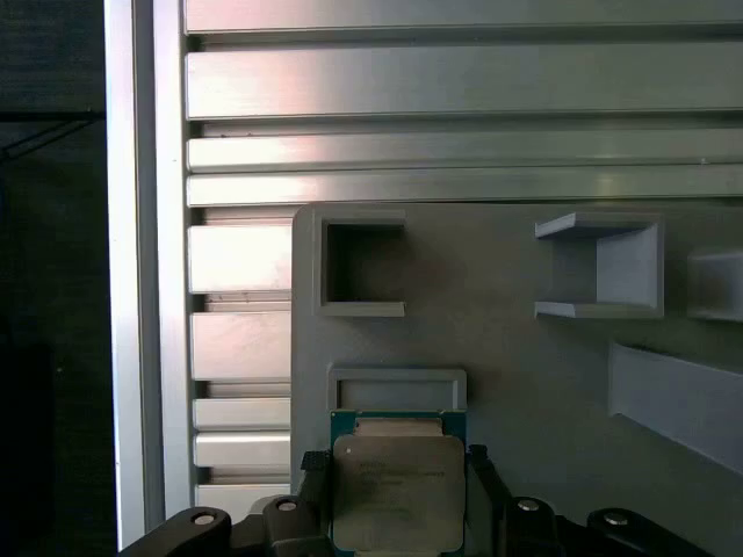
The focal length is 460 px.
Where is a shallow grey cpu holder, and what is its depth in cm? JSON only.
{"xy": [607, 254], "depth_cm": 19.5}
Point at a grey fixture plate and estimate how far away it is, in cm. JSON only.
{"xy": [468, 267], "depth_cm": 20.4}
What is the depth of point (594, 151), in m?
0.211
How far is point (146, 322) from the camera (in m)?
0.213
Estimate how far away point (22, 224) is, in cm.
106.8
